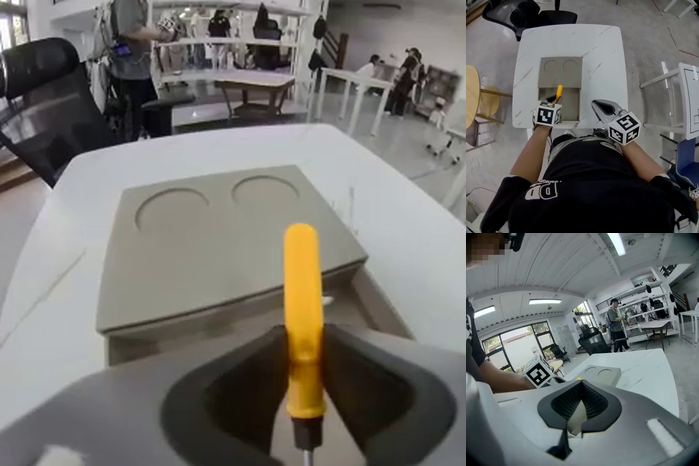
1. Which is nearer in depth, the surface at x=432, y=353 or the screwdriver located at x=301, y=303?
The surface at x=432, y=353
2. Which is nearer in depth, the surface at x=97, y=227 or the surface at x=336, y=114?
The surface at x=97, y=227
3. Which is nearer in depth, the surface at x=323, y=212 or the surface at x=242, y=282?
The surface at x=242, y=282
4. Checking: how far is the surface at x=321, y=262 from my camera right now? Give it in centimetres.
Approx. 18.0 cm
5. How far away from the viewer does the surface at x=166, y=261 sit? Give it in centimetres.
Approx. 19.8 cm
